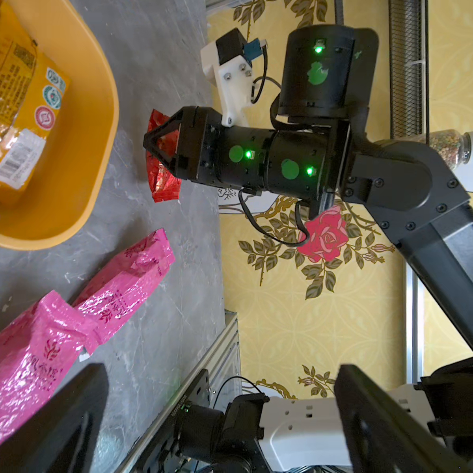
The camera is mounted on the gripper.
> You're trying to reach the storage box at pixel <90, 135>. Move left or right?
Left
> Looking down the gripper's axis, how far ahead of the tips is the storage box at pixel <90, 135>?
Roughly 0.165 m
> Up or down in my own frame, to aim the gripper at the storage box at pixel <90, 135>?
Up
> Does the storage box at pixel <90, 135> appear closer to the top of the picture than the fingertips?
Yes
